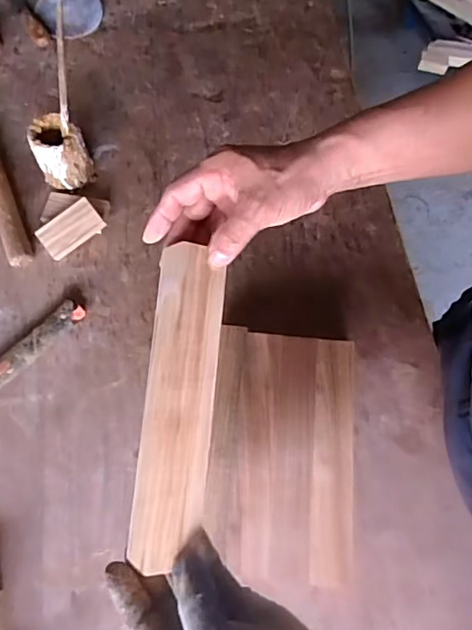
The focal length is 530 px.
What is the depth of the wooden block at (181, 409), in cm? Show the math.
Opposite edges: (198, 244), (158, 574)
Real size: about 26.5 cm
Size in the image = sqrt((198 - 158)^2 + (574 - 244)^2) = 332 px
Distance = focal length * real size / size in the image = 530 * 26.5 / 332 = 42.3 cm
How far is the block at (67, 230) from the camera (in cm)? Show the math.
Opposite edges: (36, 229), (103, 229)
Real size: about 9.0 cm
Size in the image = 103 - 36 = 67 px
Distance = focal length * real size / size in the image = 530 * 9.0 / 67 = 71.2 cm
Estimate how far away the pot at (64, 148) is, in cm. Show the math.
Opposite edges: (45, 114), (75, 190)
Real size: about 11.2 cm
Size in the image = sqrt((75 - 45)^2 + (190 - 114)^2) = 82 px
Distance = focal length * real size / size in the image = 530 * 11.2 / 82 = 72.4 cm
